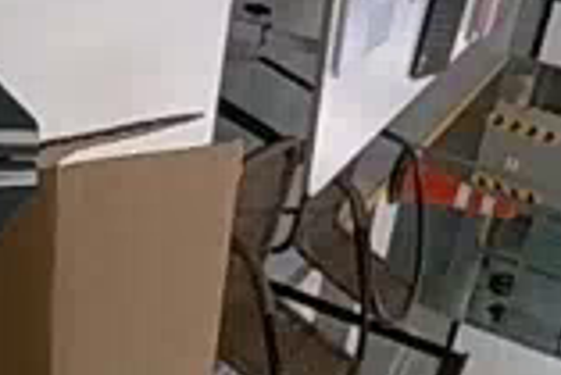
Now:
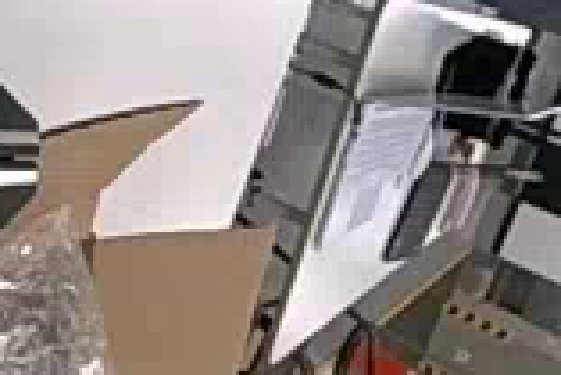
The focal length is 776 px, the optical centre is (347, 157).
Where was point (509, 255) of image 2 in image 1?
[548, 58]
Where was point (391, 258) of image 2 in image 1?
[418, 76]
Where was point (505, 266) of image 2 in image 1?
[546, 69]
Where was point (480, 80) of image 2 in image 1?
out of view
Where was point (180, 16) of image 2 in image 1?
out of view
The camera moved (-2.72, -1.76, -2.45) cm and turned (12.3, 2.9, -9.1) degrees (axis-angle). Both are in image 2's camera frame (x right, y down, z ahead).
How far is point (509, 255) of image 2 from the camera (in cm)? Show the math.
Match in image 1: (548, 58)
Lens distortion: small
Without the rotation = (548, 58) rotated by (-12.3, -2.9, 9.1) degrees = (506, 254)
Parallax in x = 506 - 509 = -3 px, too small to triangulate
Estimated depth ≈ 986.9 cm
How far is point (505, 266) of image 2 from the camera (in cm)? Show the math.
Match in image 1: (546, 69)
Lens distortion: small
Without the rotation = (546, 69) rotated by (-12.3, -2.9, 9.1) degrees = (503, 265)
Parallax in x = 503 - 505 = -2 px, too small to triangulate
Estimated depth ≈ 991.5 cm
